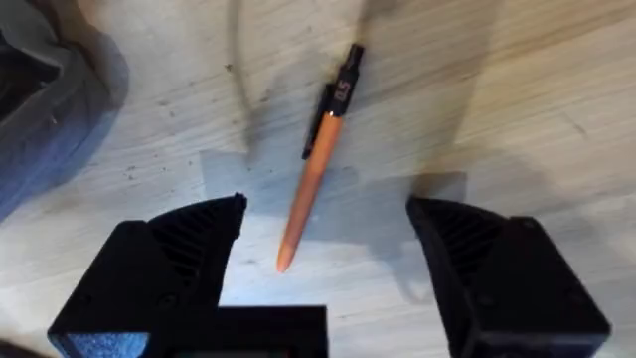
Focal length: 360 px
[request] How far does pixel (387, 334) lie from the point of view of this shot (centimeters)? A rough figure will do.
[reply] 26 centimeters
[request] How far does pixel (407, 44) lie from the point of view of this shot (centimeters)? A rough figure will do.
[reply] 17 centimeters
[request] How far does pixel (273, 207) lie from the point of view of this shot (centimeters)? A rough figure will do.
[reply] 22 centimeters
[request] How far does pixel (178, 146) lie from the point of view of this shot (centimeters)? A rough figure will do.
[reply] 21 centimeters
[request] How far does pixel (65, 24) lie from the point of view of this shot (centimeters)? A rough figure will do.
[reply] 19 centimeters
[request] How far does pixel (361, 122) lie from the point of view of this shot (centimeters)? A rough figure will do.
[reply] 19 centimeters
